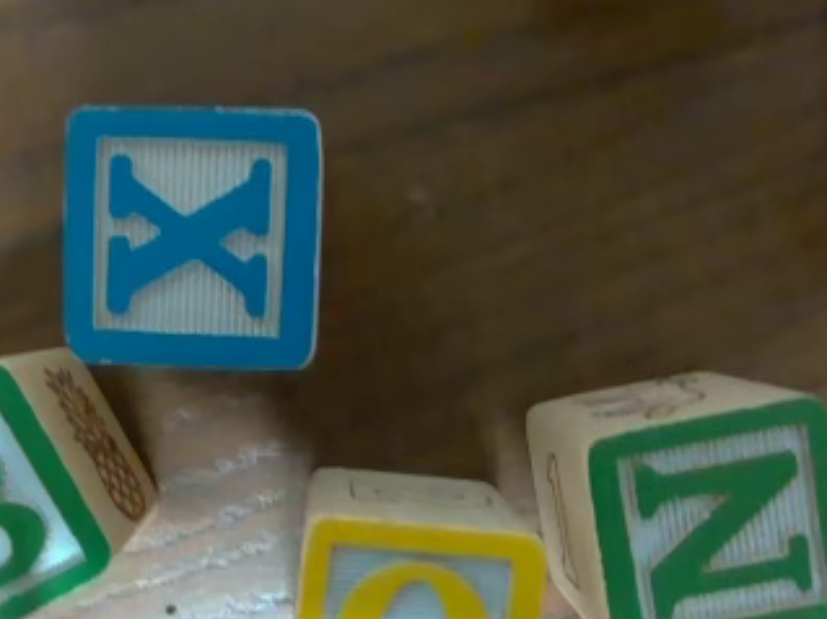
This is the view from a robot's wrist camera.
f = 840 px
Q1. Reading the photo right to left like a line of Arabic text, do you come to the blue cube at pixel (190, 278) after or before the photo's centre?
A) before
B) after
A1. B

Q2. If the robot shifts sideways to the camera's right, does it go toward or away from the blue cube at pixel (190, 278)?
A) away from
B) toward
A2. A

